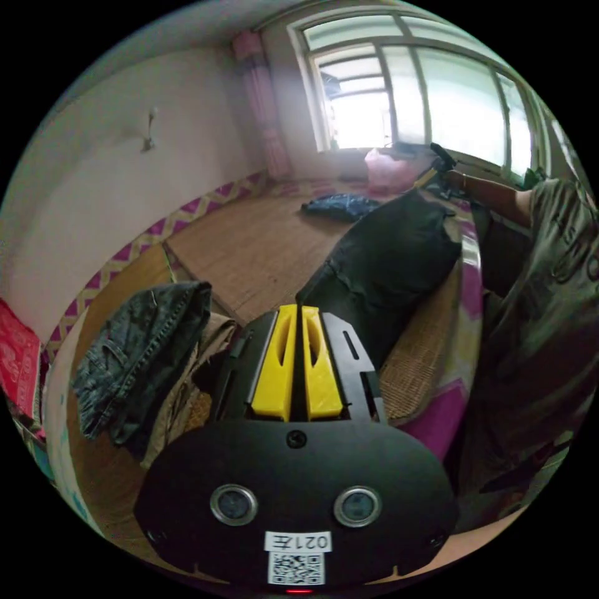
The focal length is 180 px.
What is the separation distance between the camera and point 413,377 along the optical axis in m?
0.31

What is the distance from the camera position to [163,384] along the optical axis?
11.64 inches

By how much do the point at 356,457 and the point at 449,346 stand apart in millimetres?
455

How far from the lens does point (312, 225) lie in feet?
2.90

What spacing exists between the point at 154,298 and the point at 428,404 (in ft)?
2.33

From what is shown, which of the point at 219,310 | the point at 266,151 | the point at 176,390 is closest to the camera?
the point at 176,390

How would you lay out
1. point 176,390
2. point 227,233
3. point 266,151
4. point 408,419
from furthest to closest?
point 266,151 → point 227,233 → point 176,390 → point 408,419

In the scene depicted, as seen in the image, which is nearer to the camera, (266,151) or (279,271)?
(279,271)

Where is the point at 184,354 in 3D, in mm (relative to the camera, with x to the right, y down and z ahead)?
(-282, 122, 353)

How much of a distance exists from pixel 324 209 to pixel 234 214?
0.97 metres

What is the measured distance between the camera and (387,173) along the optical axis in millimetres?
1099

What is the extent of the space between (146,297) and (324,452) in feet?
2.00

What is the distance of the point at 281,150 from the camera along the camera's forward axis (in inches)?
71.34

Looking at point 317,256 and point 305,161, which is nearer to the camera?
point 317,256

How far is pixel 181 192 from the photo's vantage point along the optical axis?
1559mm

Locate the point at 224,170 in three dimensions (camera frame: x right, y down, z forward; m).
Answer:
(-1.029, -1.737, 1.788)

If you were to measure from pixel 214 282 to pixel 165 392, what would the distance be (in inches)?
18.98

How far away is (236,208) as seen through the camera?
1595mm

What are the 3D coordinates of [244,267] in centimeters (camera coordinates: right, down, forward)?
(-24.7, -15.2, 71.3)

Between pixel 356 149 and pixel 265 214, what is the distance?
1346 millimetres

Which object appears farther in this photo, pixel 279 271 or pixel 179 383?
pixel 279 271

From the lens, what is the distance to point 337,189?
1402 mm

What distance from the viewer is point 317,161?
1.77 metres
